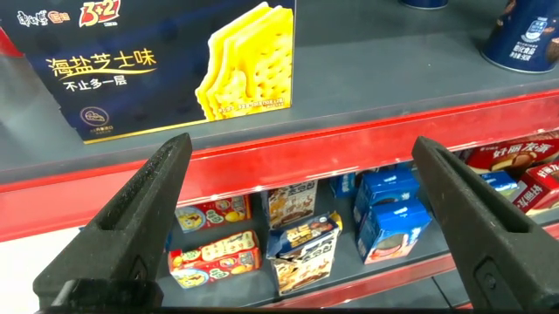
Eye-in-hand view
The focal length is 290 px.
Estimate depth: the surface at x=517, y=232. I need it in centimeters. Reply in plain English.
Close to 8.3 cm.
please estimate depth for the blue cracker box at x=166, y=60
I need it in centimeters. Reply in plain English.
Close to 17.7 cm.
I want to know how far the surface at x=139, y=132 is from the camera. I need it in centimeters. Reply in plain English.
The surface at x=139, y=132 sits about 20.6 cm away.
31 cm — is the surface at x=421, y=98 closer than that to the camera? Answer yes or no.
yes
Estimate the camera's range to the surface at x=382, y=84. I need it in centimeters. Reply in plain English.
25.4 cm.
What distance is the surface at x=273, y=218 from the camera at, in centimeters? Reply in plain English.
I'd estimate 57.0 cm.
How far is the surface at x=105, y=185 located from the blue cracker box at x=166, y=60, in centimeters? Reply in plain English.
Estimated: 9.2 cm.
Depth estimate for the surface at x=105, y=185, please. I need it in centimeters. Reply in plain English.
Depth: 19.2 cm.
